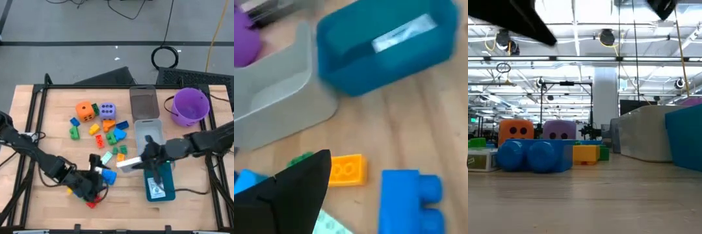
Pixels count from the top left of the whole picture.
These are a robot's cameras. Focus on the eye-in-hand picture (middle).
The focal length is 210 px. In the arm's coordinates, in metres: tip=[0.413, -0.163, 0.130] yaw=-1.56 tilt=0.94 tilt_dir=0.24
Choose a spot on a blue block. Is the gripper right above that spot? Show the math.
Blue block: pixel (410, 197)
Where the gripper would land: (424, 199)
Offset right in the picture ≈ -0.013 m
Offset up in the picture ≈ 0.000 m
Picture right, in the arm's axes = (cos(yaw), sin(yaw)) = (cos(-1.56), sin(-1.56)) = (0.011, -1.000)
Picture up, in the arm's axes = (-sin(yaw), cos(yaw)) = (1.000, 0.011)
Move = offset right × picture right + offset up × picture up = -0.013 × (0.011, -1.000) + 0.000 × (1.000, 0.011) = (0.000, 0.013) m
Goal = tip + move = (0.413, -0.163) + (0.000, 0.013) = (0.413, -0.150) m
Distance to move = √(0.000² + 0.013²) = 0.013 m
Lined up (within 0.02 m)? 0.013 < 0.02, so yes
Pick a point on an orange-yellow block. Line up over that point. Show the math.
Orange-yellow block: pixel (345, 170)
Where the gripper would land: (424, 199)
Offset right in the picture ≈ -0.089 m
Offset up in the picture ≈ 0.038 m
Picture right, in the arm's axes = (cos(yaw), sin(yaw)) = (cos(-1.56), sin(-1.56)) = (0.011, -1.000)
Picture up, in the arm's axes = (-sin(yaw), cos(yaw)) = (1.000, 0.011)
Move = offset right × picture right + offset up × picture up = -0.089 × (0.011, -1.000) + 0.038 × (1.000, 0.011) = (0.037, 0.089) m
Goal = tip + move = (0.413, -0.163) + (0.037, 0.089) = (0.450, -0.074) m
Distance to move = √(0.037² + 0.089²) = 0.096 m
Already lined up (within 0.02 m)? 0.096 ≥ 0.02, so no
